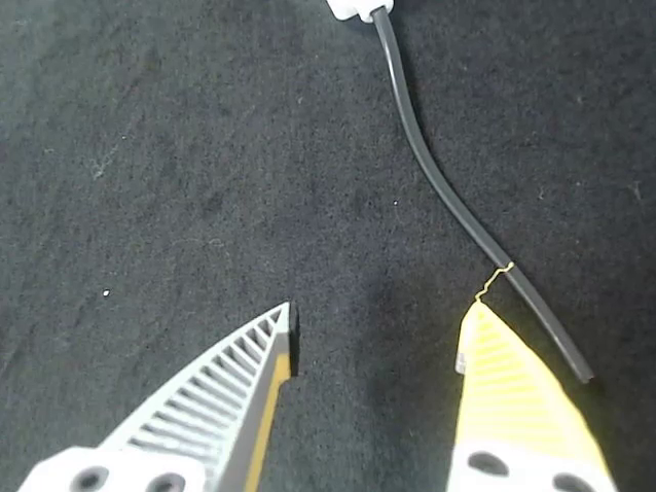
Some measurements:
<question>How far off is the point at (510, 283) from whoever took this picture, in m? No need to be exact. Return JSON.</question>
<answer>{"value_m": 0.14}</answer>
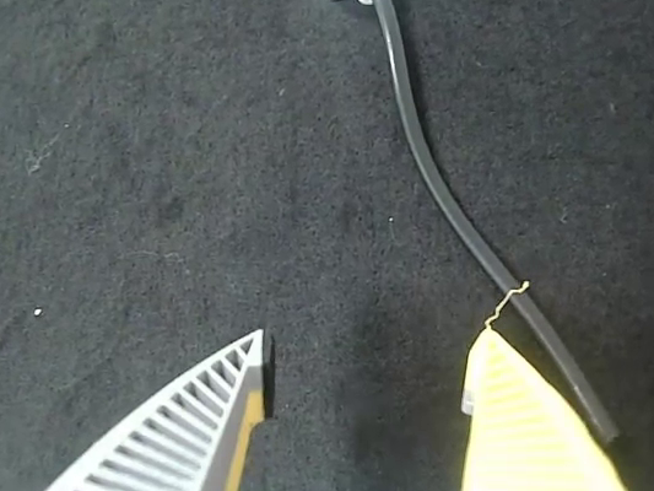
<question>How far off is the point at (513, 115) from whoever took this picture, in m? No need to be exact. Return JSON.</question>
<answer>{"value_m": 0.16}</answer>
